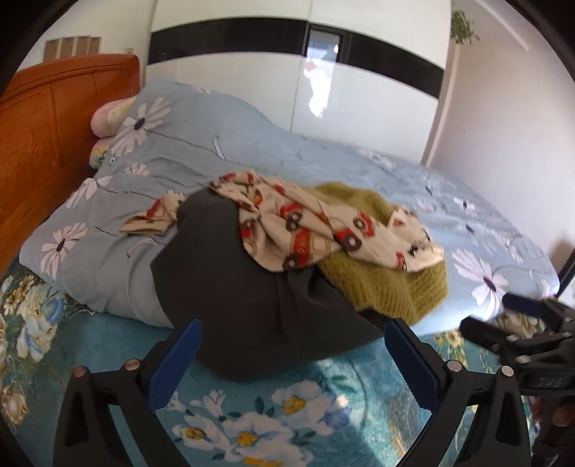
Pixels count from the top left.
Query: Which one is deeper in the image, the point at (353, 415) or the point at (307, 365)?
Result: point at (307, 365)
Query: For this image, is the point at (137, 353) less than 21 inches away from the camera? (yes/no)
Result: yes
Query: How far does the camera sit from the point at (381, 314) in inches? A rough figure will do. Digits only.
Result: 10
